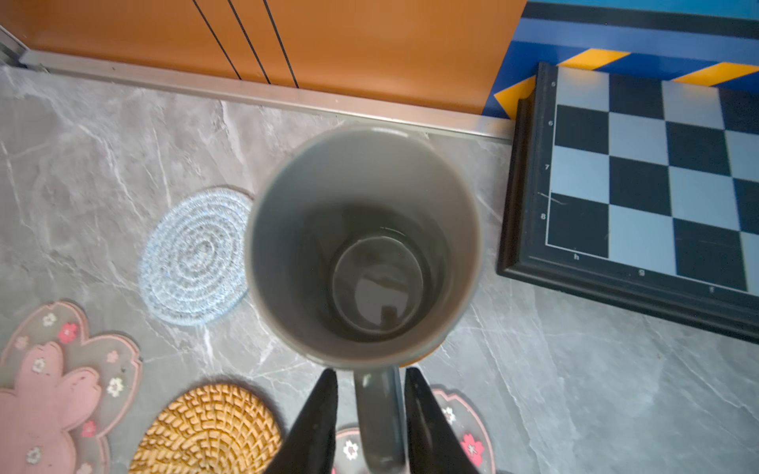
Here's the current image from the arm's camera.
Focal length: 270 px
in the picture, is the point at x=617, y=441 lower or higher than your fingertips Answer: Lower.
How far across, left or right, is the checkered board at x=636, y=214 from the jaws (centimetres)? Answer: Right by 16.8cm.
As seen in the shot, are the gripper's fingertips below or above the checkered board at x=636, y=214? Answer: Below.
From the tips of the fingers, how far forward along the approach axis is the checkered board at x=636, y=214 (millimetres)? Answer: 95mm.
